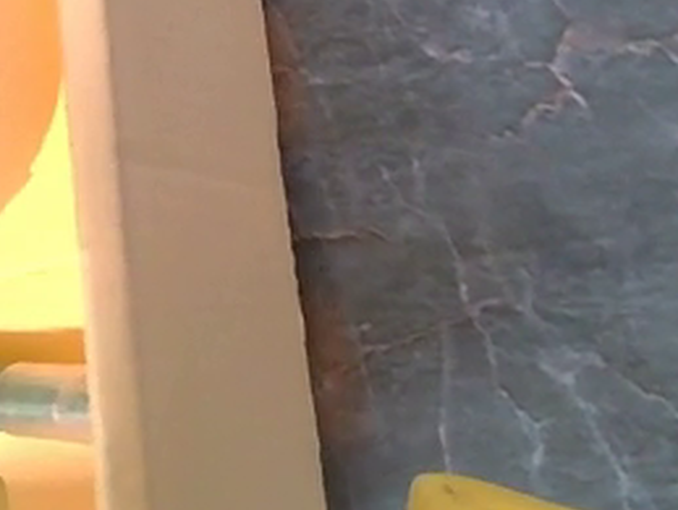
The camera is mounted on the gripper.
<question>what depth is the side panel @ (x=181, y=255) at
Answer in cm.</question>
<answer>Roughly 11.9 centimeters.</answer>
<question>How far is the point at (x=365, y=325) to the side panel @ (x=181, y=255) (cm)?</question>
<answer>Roughly 3.5 centimeters.</answer>
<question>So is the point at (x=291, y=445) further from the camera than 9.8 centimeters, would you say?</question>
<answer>Yes.</answer>
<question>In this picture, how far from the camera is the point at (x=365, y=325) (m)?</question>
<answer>Roughly 0.146 meters.</answer>
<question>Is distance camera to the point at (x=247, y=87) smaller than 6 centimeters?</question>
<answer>No.</answer>
